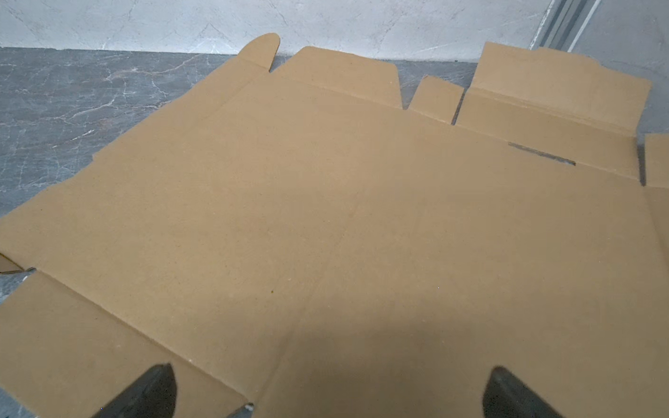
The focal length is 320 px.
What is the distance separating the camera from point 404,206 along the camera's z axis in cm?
24.3

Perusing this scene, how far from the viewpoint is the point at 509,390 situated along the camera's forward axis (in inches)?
3.23

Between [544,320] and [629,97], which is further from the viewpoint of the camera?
[629,97]

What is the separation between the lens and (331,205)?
9.44 inches

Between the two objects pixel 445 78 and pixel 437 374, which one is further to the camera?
pixel 445 78

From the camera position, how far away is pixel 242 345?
174 mm

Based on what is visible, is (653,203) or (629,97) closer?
(653,203)

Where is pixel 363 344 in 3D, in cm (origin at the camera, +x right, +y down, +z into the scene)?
(1.5, 7.0, 17.9)

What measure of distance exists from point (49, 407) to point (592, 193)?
38.0 cm

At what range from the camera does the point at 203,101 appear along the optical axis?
314 mm

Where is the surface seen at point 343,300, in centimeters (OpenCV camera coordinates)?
(0.5, 5.2, 19.4)

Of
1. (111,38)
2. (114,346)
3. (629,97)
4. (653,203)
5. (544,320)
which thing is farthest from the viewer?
(111,38)

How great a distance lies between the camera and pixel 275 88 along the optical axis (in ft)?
1.105

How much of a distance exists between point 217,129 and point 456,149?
0.220 metres

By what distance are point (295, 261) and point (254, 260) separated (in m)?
0.027

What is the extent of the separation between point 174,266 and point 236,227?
0.147 feet

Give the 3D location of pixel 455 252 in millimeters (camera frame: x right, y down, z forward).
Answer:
(83, 28, 221)

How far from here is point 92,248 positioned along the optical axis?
205 mm

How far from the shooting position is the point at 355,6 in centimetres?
38.7

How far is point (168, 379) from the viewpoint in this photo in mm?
91

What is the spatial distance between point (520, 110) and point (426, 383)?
0.290 m

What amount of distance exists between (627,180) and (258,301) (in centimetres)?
32.2

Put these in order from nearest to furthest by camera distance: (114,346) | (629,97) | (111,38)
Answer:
(114,346), (629,97), (111,38)
